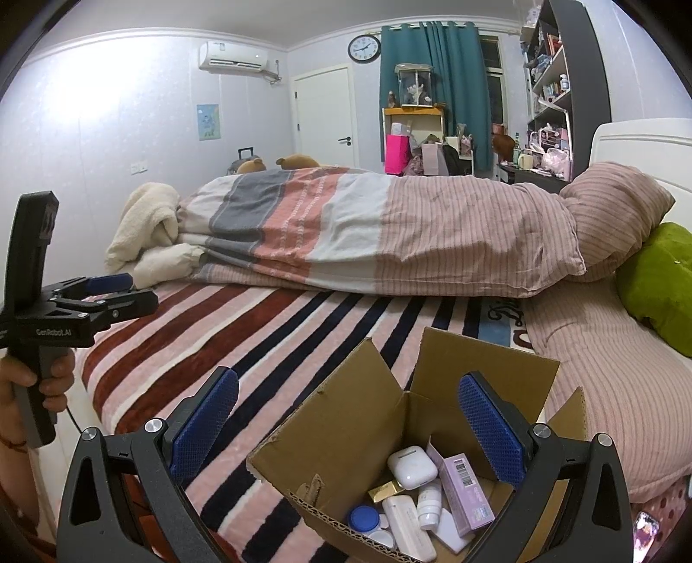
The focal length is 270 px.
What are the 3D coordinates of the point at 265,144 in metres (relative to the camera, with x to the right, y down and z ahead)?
(-0.955, -1.803, 2.730)

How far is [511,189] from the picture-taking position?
456 mm

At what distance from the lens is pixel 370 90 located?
2.38 metres

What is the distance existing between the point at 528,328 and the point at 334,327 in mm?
388

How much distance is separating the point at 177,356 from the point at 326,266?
37.0 centimetres

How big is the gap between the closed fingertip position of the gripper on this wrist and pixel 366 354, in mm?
94

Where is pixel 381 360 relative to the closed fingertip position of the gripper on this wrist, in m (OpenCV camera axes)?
(0.031, 0.021, 0.101)

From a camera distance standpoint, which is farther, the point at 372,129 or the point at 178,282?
the point at 372,129

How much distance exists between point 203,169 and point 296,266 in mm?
2314

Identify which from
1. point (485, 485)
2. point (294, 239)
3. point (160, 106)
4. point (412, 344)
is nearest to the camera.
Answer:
point (485, 485)

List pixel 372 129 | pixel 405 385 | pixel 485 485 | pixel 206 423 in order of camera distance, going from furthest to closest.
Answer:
pixel 372 129 → pixel 405 385 → pixel 485 485 → pixel 206 423

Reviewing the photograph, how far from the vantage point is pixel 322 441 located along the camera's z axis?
0.17m

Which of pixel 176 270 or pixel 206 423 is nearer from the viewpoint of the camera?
pixel 206 423

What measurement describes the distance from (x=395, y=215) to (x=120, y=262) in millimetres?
862

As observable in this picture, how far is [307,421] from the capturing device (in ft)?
0.54

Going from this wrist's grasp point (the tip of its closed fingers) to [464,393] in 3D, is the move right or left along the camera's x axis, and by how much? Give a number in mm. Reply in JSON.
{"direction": "right", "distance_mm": 48}

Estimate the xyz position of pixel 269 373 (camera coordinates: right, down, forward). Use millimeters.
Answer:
(-123, 127, 410)

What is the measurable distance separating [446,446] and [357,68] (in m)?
3.48

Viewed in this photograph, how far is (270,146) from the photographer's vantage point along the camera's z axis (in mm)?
2806

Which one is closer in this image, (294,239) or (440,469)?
(440,469)

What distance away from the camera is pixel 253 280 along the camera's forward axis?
0.67 m

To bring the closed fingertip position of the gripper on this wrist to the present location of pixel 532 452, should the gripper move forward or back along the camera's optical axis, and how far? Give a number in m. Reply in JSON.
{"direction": "back", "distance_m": 0.077}

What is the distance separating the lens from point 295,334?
49.9cm

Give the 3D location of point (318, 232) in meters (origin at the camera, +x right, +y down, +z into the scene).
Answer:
(-0.064, -0.150, 0.622)

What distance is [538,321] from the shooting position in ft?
1.35

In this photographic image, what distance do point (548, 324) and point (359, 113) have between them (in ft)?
10.21

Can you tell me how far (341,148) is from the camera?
9.568 ft
